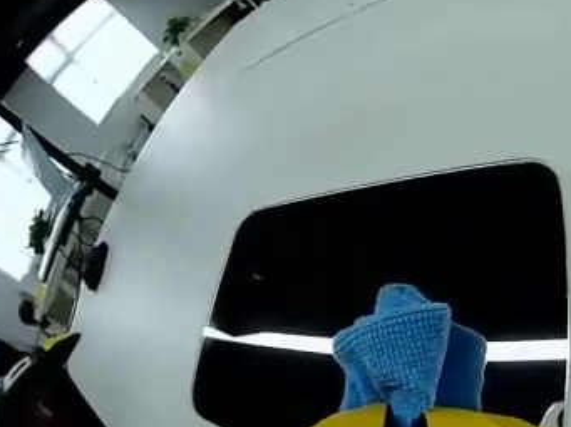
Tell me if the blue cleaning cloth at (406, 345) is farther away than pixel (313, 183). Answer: No
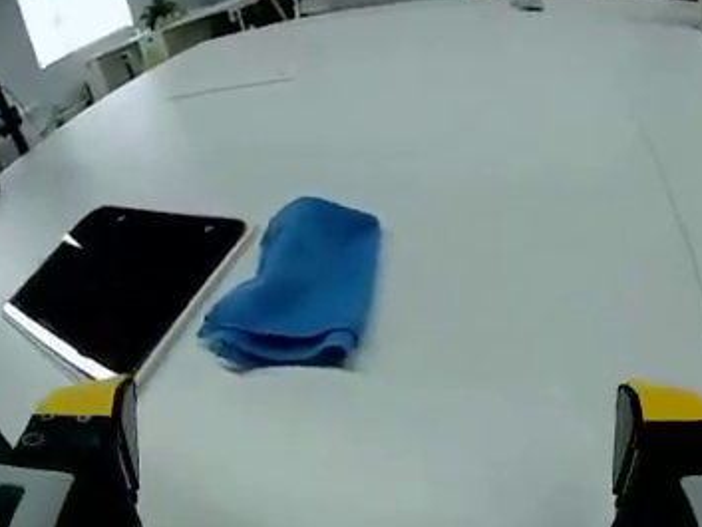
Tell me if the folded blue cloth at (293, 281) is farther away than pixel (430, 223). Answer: No
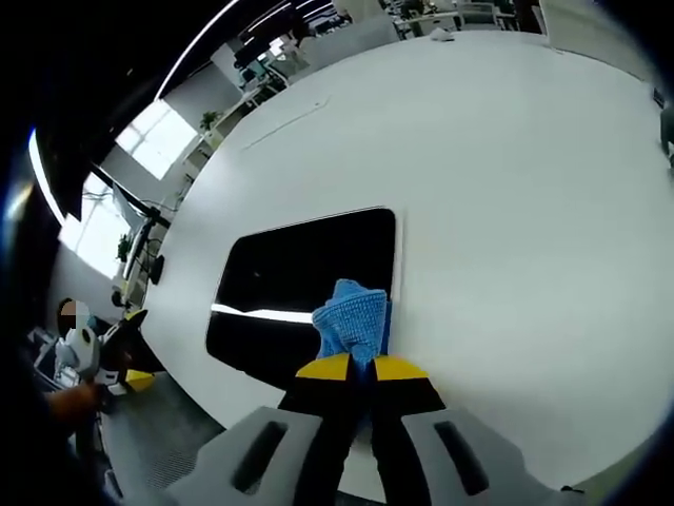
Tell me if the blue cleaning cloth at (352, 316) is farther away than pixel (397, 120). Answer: No
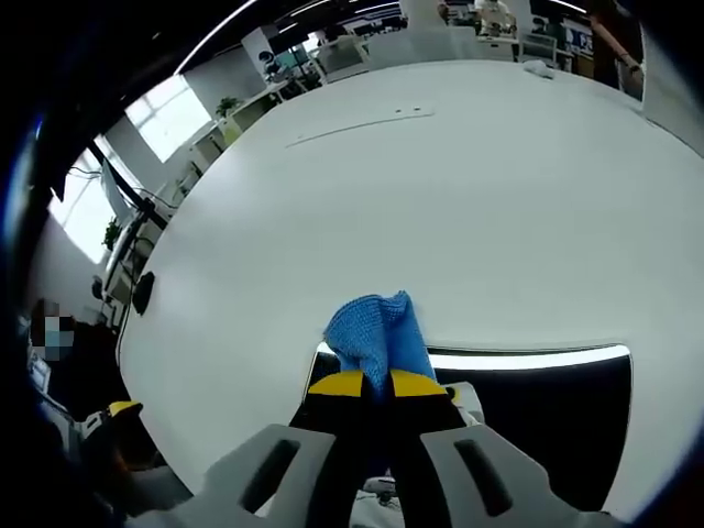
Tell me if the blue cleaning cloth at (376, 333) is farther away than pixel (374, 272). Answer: No
